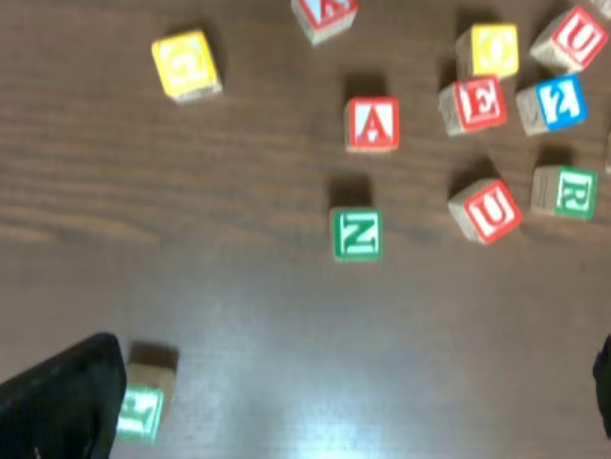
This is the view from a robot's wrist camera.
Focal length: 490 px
Relative to my fingers, the cube is on my right.
The range from the camera to the cube is 11.5 inches.
